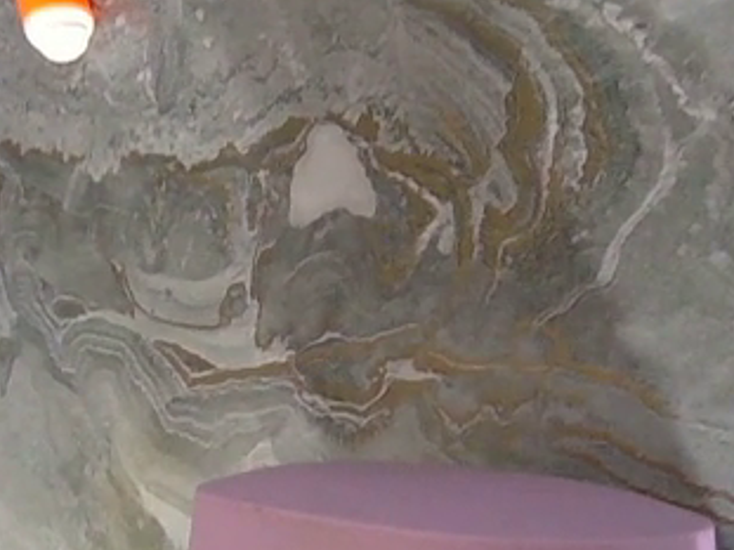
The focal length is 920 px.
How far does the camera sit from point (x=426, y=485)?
Roughly 0.105 m.
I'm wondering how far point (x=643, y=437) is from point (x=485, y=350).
Roughly 0.027 m.
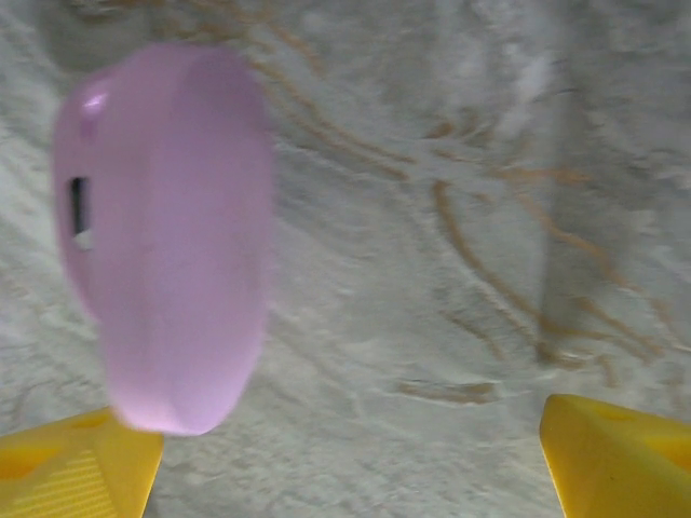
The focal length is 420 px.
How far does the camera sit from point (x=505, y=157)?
Roughly 0.087 m.
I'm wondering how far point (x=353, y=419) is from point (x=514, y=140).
Roughly 0.077 m.
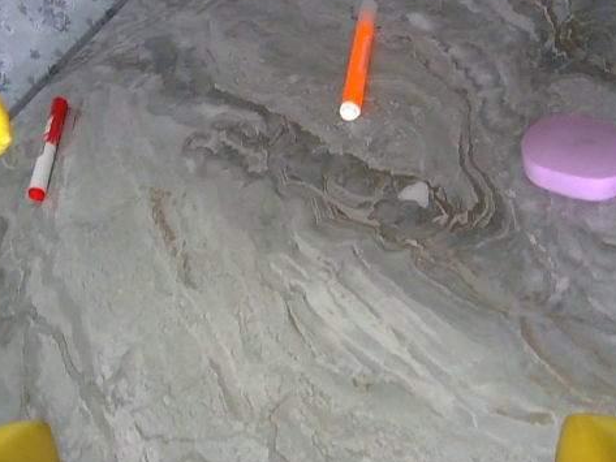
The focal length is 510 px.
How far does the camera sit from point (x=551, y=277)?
Roughly 0.266 m.
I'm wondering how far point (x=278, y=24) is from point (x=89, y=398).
Roughly 0.379 m.
